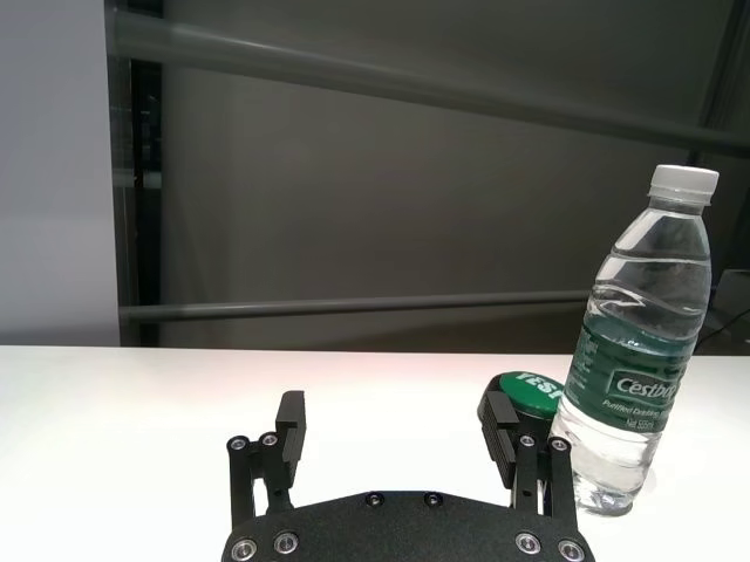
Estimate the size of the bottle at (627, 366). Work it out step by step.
Real size ≈ 21.5 cm
Edge pixels: (583, 507), (691, 168)
Apparent size = √((691 - 583)² + (507 - 168)²) = 356 px
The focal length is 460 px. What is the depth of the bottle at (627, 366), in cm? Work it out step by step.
Depth = focal length × real size / apparent size = 460 × 21.5 / 356 = 27.8 cm
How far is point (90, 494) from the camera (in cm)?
25.9
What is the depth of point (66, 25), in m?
0.345
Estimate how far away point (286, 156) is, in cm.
77.8
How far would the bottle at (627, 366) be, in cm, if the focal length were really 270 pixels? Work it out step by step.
Depth = focal length × real size / apparent size = 270 × 21.5 / 356 = 16.3 cm
